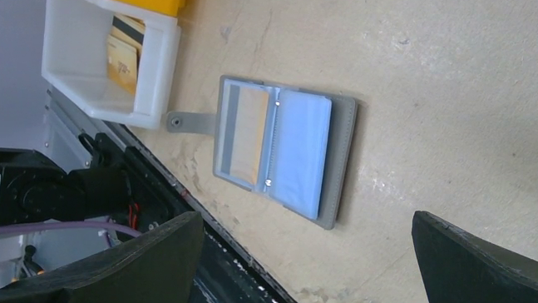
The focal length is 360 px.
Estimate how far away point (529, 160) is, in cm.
20.9
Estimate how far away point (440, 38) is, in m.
0.23
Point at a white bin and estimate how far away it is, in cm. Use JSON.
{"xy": [79, 10], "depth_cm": 43.8}
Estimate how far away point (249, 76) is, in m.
0.34
